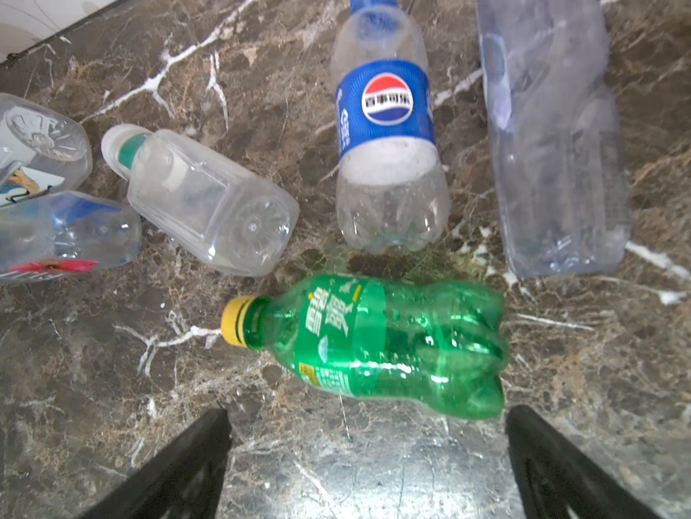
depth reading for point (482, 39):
15.5 cm
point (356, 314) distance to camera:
14.0 cm
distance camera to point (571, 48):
12.4 cm
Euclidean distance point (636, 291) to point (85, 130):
44.3 cm
